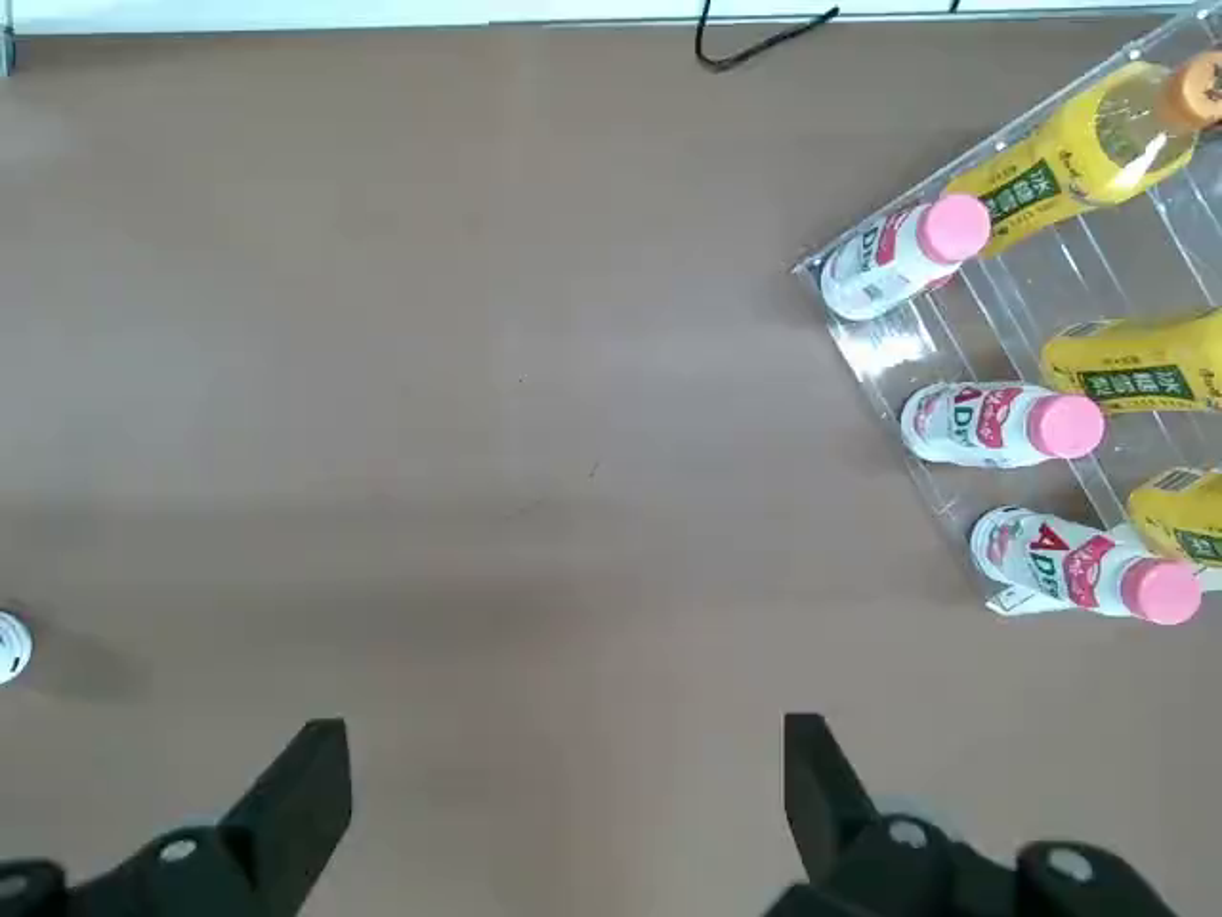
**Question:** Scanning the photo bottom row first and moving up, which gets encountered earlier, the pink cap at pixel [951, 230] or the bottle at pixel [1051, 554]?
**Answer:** the bottle

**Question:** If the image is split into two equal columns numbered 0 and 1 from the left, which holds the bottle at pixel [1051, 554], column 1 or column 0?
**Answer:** column 1

